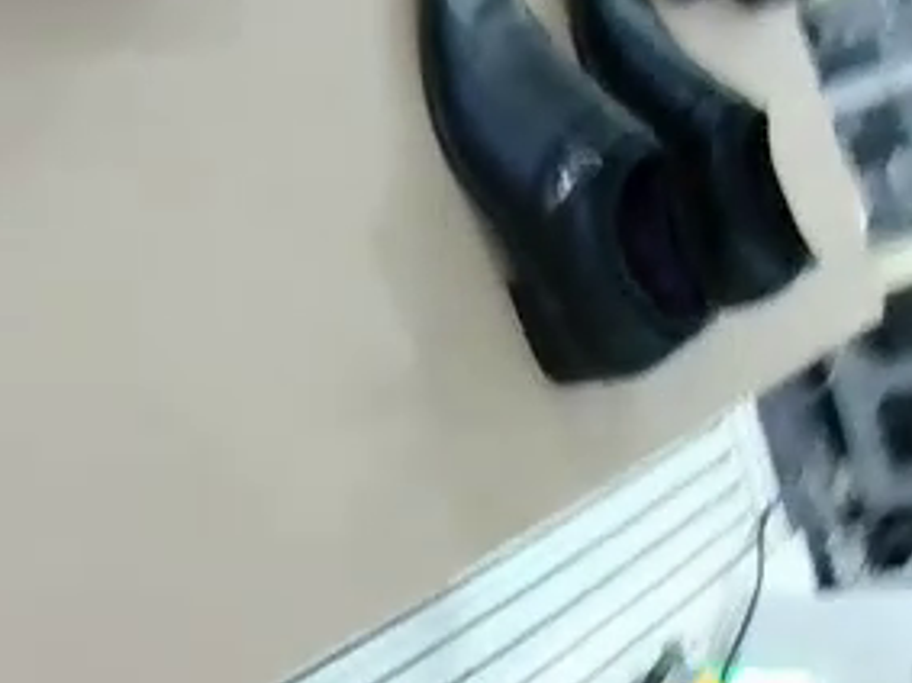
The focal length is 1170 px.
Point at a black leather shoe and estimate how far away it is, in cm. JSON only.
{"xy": [568, 178], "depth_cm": 61.0}
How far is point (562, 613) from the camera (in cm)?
86.7
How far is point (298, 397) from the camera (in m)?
0.56
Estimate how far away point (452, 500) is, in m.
0.62
